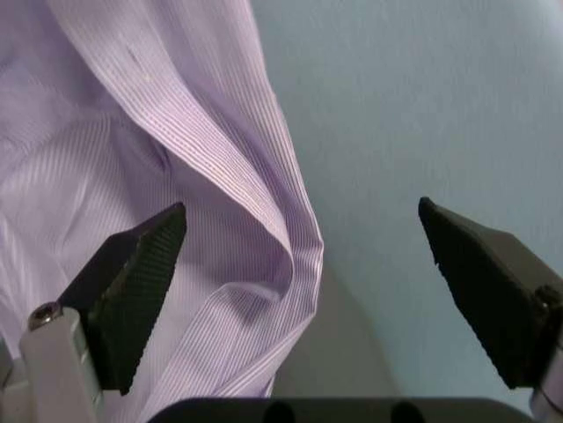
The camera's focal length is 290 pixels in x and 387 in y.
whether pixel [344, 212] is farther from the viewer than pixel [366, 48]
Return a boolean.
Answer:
true
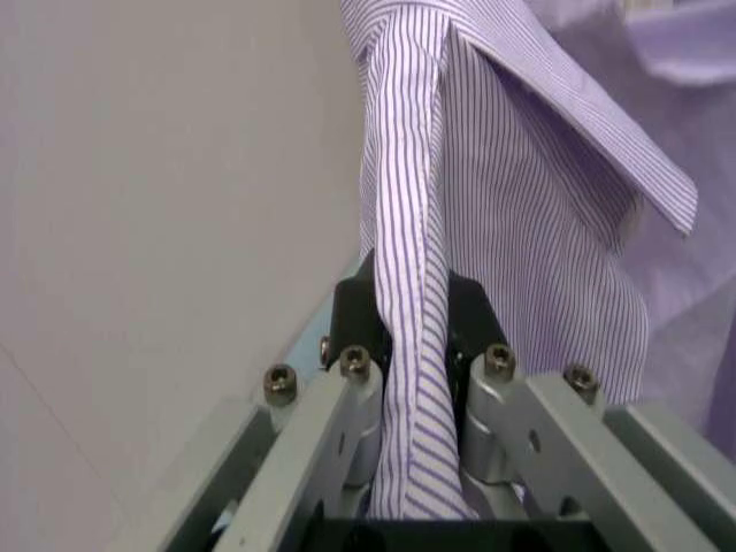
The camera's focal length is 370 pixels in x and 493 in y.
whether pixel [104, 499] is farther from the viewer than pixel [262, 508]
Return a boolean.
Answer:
true
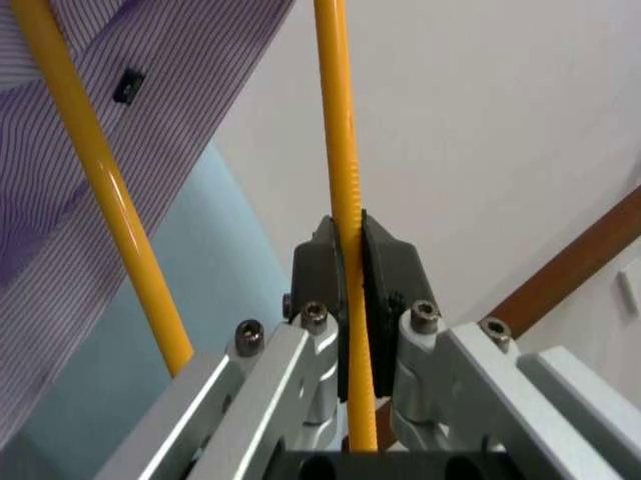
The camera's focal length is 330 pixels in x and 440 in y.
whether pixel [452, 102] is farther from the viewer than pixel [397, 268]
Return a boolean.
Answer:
true
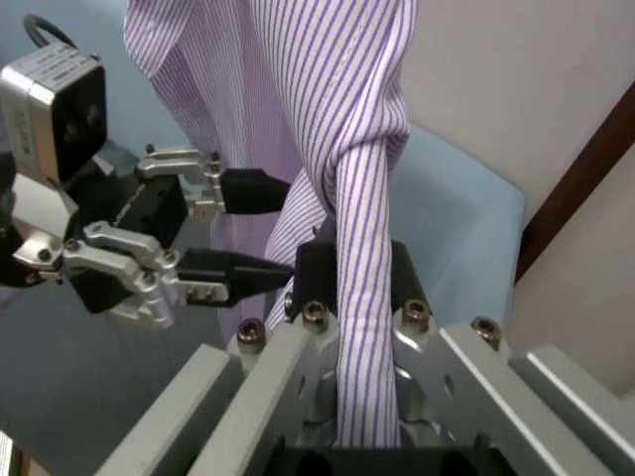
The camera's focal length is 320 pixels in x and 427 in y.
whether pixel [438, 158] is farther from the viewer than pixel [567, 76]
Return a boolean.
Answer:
true
